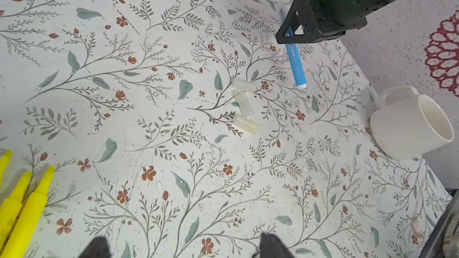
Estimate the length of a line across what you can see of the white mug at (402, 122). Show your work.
Real size ≈ 12.9 cm
Edges: (373, 136), (439, 106)
Apparent size = √((439 − 373)² + (136 − 106)²) = 72 px
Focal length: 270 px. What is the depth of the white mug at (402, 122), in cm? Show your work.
Depth = focal length × real size / apparent size = 270 × 12.9 / 72 = 48.4 cm
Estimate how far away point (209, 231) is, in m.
0.293
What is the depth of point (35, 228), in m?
0.232
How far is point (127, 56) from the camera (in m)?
0.345
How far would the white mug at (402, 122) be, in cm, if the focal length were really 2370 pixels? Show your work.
Depth = focal length × real size / apparent size = 2370 × 12.9 / 72 = 424.6 cm
